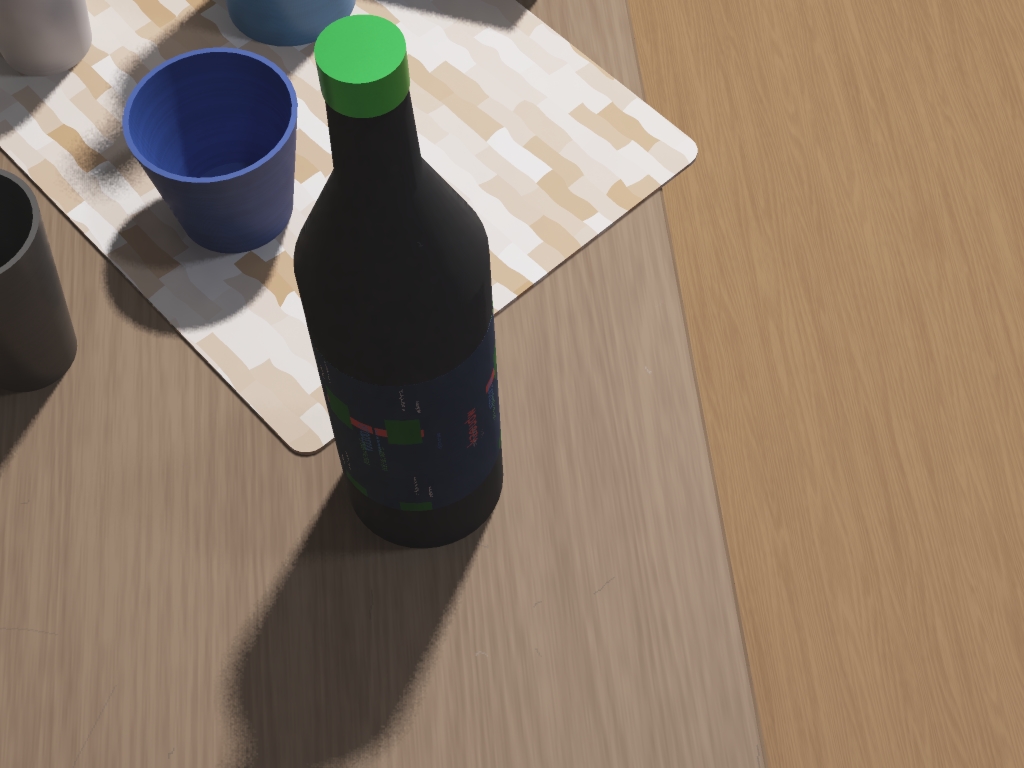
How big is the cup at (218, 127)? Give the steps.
True size ≈ 10.2 cm
Opposite edges: (172, 58), (285, 226)
Size in the image = √((285 - 172)² + (226 - 58)²) = 202 px
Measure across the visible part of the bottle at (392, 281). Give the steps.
True size ≈ 7.3 cm
Opposite edges: (302, 303), (489, 258)
Size in the image = √((489 - 302)² + (303 - 258)²) = 192 px
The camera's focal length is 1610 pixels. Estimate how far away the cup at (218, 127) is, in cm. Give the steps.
Distance = focal length · true size / size in the image = 1610 · 10.2 / 202 = 81.3 cm
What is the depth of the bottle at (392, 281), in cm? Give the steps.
Distance = focal length · true size / size in the image = 1610 · 7.3 / 192 = 61.2 cm
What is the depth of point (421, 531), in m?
0.745
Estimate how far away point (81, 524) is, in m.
0.772
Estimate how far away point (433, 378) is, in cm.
63.4
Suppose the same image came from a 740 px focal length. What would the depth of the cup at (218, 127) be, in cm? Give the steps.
Distance = focal length · true size / size in the image = 740 · 10.2 / 202 = 37.4 cm
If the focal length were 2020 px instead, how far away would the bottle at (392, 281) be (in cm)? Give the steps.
Distance = focal length · true size / size in the image = 2020 · 7.3 / 192 = 76.8 cm
